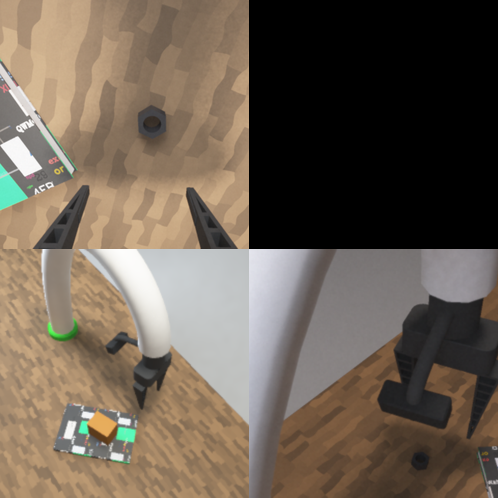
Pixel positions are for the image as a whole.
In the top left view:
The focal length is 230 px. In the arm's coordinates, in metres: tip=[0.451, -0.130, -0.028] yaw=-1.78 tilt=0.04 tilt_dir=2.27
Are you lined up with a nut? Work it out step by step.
Nut: pixel (155, 129)
Where the gripper would land: (138, 170)
Gap right in the picture ≈ 0.012 m
Gap up in the picture ≈ 0.040 m
Picture right, in the arm's axes = (cos(yaw), sin(yaw)) = (cos(-1.78), sin(-1.78)) = (-0.208, -0.978)
Picture up, in the arm's axes = (-sin(yaw), cos(yaw)) = (0.978, -0.208)
Move = gap right * picture right + gap up * picture up = 0.012 * (-0.208, -0.978) + 0.040 * (0.978, -0.208) = (0.037, -0.020) m
Target = tip + move = (0.451, -0.130) + (0.037, -0.020) = (0.488, -0.150) m
Distance to move = sqrt(0.037^2 + (-0.020)^2) = 0.042 m
Lined up (within 0.02 m)? 0.042 >= 0.02, so no
